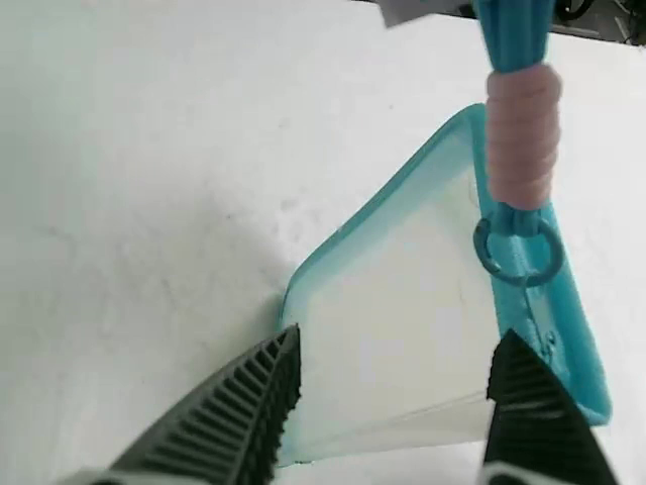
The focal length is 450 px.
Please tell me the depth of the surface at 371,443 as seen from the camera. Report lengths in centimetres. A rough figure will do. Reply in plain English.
The estimated depth of the surface at 371,443 from the camera is 30 centimetres.
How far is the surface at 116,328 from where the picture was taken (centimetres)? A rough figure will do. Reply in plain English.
Along the camera's viewing axis, the surface at 116,328 is 30 centimetres out.
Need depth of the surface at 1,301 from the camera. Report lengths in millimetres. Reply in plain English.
From the viewpoint of this photo, the surface at 1,301 is 298 millimetres away.
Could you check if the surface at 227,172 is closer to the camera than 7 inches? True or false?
False
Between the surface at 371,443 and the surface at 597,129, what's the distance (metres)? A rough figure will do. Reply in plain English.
The distance from the surface at 371,443 to the surface at 597,129 is 0.40 metres.
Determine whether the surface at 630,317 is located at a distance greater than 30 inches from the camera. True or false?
False
